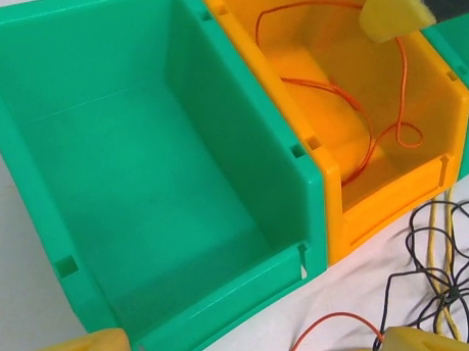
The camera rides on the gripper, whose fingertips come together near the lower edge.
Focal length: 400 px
Prompt: Work out how much the end effector should move sideways and vertically to point at the orange bin at 308,42. (in inches) A rough figure will do. Say it as you would aloud.
Response: Right two inches and up two inches

Prompt: what's the forward distance to the orange bin at 308,42 from the fingertips along the gripper's pointing direction
(in inches) A rough figure will do. Say it as you would aloud.
Response: Eleven inches

